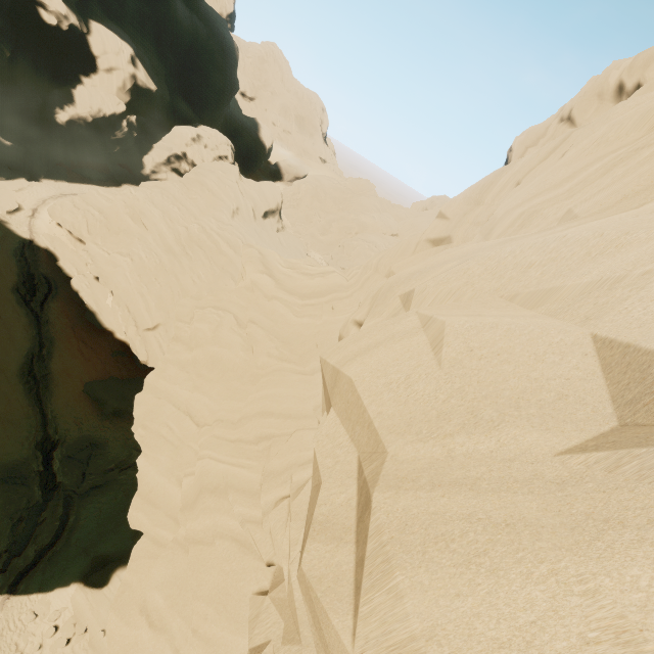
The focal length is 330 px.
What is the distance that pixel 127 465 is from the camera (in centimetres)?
2823

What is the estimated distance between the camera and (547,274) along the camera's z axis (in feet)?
9.20

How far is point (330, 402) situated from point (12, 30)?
59021mm

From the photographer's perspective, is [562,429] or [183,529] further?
[183,529]

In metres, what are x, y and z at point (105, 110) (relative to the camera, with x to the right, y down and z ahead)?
(-30.40, -29.70, 44.94)

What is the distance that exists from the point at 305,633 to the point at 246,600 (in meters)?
4.63

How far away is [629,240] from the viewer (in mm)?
2369

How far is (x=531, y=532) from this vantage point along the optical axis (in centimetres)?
130

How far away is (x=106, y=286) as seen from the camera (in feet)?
103

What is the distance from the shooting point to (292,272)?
1683cm

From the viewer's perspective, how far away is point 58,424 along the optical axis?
91.8 feet

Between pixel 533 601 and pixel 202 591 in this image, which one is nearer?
pixel 533 601

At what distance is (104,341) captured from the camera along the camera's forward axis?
32.8m

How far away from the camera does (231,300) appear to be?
53.6 ft

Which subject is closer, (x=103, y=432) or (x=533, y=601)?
(x=533, y=601)

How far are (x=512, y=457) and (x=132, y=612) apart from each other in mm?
11031

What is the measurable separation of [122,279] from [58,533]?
20.8 meters

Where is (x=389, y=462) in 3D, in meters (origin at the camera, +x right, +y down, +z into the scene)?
(0.40, 0.86, 2.07)

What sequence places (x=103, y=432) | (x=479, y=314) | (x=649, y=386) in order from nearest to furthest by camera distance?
(x=649, y=386)
(x=479, y=314)
(x=103, y=432)

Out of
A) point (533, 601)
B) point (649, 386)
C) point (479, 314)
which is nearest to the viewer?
point (533, 601)

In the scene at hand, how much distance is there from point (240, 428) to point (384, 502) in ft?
32.3

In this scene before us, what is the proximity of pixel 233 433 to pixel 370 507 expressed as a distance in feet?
32.5

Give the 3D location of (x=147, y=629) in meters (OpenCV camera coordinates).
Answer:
(-4.32, 7.30, 7.88)
